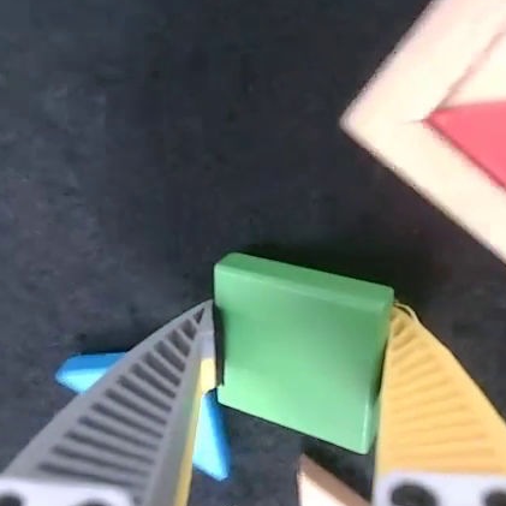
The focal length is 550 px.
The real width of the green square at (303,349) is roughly 3.3cm.
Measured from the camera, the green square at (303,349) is 10.9cm away.
